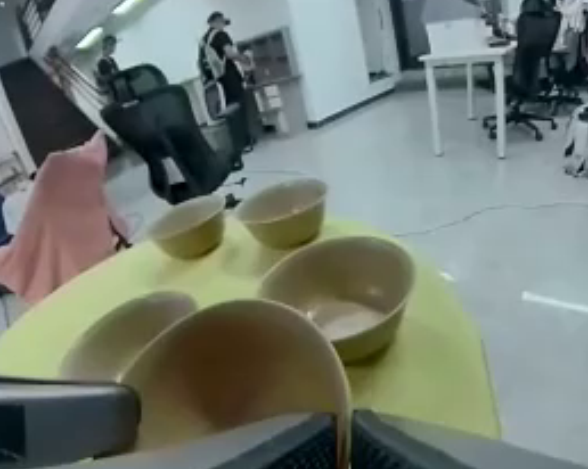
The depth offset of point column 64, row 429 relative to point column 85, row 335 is -15.5 cm.
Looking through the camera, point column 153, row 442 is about 14.4 cm away.
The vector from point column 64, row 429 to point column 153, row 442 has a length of 5.0 cm.
